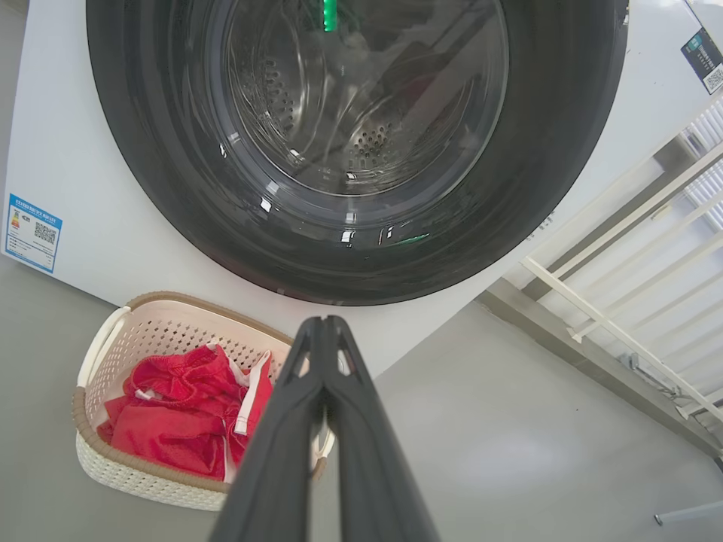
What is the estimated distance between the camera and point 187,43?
0.370m

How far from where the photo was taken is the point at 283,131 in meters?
0.433

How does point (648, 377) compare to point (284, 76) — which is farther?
point (648, 377)

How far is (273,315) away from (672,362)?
2.114m

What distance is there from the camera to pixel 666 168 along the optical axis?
54.29 inches

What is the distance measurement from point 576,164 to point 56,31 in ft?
1.792

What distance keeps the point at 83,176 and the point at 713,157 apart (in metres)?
1.864

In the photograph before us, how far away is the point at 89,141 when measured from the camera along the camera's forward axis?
1.323 feet

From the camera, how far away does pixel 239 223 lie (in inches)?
17.97

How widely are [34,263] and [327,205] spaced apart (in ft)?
1.438

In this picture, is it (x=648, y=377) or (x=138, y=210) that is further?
(x=648, y=377)

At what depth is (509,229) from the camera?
440mm

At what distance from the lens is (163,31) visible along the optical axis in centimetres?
35.2

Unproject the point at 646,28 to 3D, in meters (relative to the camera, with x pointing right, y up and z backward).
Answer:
(0.266, 0.227, -0.349)

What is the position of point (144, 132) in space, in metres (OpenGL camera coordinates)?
(-0.239, 0.155, -0.390)

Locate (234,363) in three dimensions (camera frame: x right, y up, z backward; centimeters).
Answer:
(-19.7, -14.4, -55.0)

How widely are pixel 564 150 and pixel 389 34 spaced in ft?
0.717

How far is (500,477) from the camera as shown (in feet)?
3.099

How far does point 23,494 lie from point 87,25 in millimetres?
472

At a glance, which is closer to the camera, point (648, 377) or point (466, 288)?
point (466, 288)

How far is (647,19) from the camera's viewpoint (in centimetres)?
34.5
